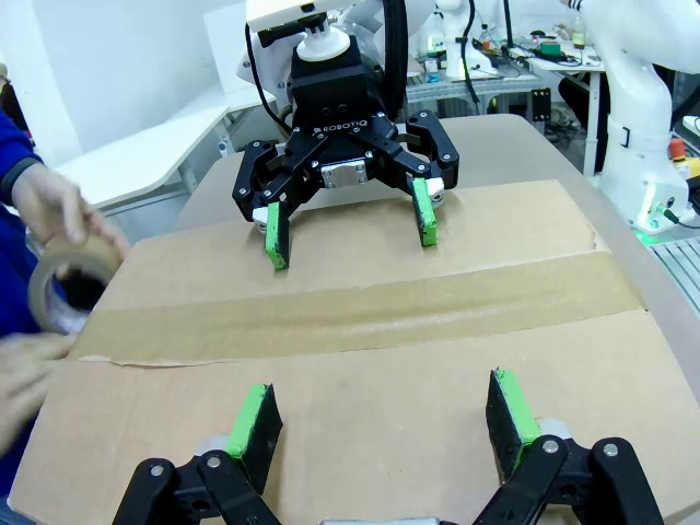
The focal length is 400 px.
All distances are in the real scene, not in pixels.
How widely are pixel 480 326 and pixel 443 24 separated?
1541mm

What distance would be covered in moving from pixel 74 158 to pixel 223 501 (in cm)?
175.8

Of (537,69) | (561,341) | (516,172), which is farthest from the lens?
(537,69)

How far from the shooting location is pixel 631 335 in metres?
0.147

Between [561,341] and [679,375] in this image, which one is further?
[561,341]

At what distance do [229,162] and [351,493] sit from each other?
695mm

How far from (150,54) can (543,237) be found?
2.255 metres

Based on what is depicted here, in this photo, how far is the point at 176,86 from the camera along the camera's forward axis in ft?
6.633

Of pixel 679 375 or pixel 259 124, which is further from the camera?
pixel 259 124

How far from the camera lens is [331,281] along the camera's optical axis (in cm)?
22.9

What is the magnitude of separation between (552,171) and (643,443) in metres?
0.452

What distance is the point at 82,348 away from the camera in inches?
8.46

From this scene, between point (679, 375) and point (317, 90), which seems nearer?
point (679, 375)

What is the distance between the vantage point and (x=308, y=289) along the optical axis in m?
0.227

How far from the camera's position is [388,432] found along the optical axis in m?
0.140

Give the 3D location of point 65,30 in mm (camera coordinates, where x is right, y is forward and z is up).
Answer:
(-1195, 1126, 1000)

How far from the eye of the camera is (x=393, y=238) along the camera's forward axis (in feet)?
0.821

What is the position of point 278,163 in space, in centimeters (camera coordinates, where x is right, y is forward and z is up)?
(-5.1, 27.2, 7.5)

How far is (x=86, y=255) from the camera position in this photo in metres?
0.280

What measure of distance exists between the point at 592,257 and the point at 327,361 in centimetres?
16.1

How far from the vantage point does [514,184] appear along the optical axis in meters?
0.276

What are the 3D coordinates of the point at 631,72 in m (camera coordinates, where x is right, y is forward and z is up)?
(0.426, 0.437, 0.296)

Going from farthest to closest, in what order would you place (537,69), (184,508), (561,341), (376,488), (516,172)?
(537,69) > (516,172) > (561,341) > (376,488) > (184,508)
